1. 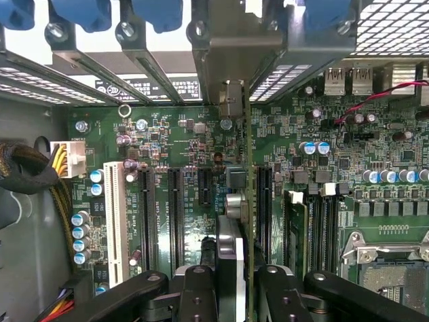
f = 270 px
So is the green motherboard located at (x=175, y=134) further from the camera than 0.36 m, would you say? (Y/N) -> N
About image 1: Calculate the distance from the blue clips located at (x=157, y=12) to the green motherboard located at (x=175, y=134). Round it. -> 0.12 m
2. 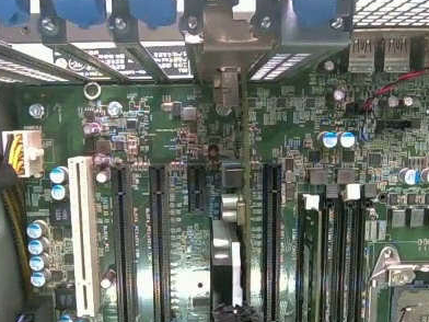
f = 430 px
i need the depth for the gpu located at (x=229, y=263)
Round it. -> 0.17 m
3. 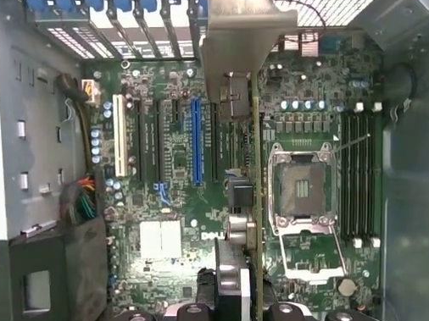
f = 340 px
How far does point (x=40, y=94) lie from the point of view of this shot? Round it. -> 0.28 m
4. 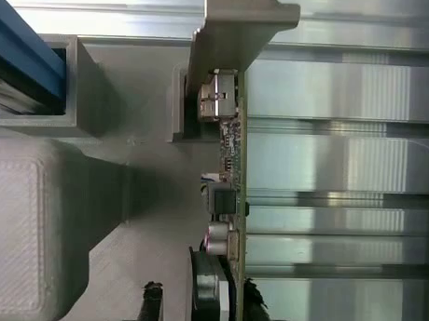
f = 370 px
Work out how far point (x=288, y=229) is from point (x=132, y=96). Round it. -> 0.11 m
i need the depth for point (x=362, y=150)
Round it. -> 0.21 m
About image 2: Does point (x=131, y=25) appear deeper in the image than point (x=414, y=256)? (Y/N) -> N
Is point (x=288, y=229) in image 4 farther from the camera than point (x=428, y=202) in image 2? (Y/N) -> N
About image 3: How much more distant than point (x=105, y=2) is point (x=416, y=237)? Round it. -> 0.05 m
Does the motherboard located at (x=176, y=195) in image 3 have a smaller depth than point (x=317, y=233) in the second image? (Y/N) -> N
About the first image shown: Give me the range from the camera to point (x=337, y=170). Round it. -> 0.19 m
